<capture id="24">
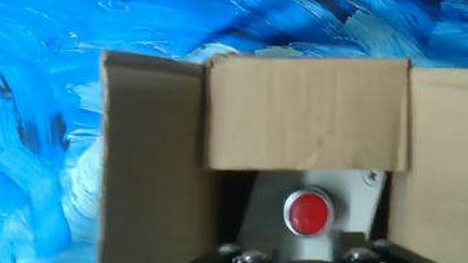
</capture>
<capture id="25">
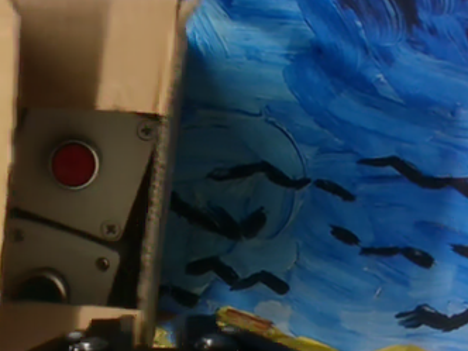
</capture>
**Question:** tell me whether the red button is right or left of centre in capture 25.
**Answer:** left

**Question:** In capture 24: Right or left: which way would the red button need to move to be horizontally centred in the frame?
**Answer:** left

